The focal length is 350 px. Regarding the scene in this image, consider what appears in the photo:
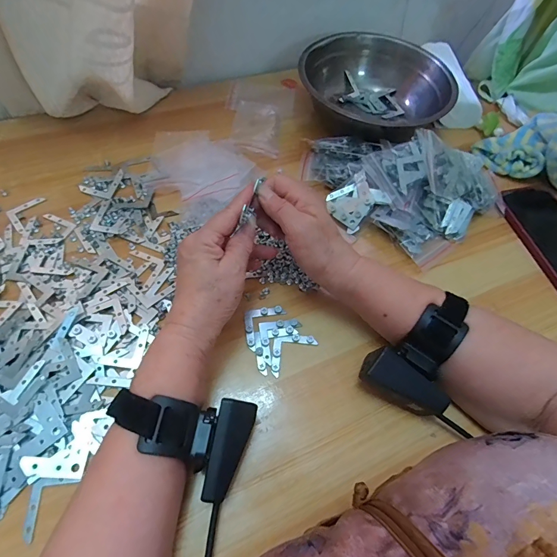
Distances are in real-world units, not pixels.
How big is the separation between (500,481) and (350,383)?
0.154m

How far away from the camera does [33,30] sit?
1.265 ft

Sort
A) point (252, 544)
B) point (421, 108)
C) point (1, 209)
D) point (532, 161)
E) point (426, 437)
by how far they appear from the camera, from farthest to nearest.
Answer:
point (421, 108) > point (532, 161) > point (1, 209) > point (426, 437) > point (252, 544)

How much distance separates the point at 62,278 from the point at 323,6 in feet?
1.792

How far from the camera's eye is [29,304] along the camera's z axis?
0.341m

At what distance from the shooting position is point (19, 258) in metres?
0.368

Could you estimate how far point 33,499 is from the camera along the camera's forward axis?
0.263 m

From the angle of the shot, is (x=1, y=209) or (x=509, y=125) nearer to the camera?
(x=1, y=209)

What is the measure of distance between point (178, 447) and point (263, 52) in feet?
1.919

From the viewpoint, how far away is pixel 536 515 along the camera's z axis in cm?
15.8

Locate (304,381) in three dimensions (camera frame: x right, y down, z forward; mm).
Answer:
(24, 95, 321)

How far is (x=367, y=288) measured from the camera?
298 mm

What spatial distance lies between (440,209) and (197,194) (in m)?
0.293

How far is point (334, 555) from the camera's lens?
0.171 meters

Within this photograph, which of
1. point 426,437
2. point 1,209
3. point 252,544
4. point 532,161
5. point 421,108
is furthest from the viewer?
point 421,108

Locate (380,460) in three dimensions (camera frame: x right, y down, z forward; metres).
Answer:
(0.086, 0.152, 0.292)

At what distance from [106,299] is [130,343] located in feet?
0.178

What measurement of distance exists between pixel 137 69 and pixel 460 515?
24.38 inches

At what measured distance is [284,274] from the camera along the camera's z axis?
1.237 ft

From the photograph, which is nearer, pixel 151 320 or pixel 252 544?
pixel 252 544

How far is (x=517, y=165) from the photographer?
467 mm

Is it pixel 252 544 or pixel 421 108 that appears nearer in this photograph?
pixel 252 544

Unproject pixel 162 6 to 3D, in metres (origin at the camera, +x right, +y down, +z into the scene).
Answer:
(-0.142, -0.335, 0.429)
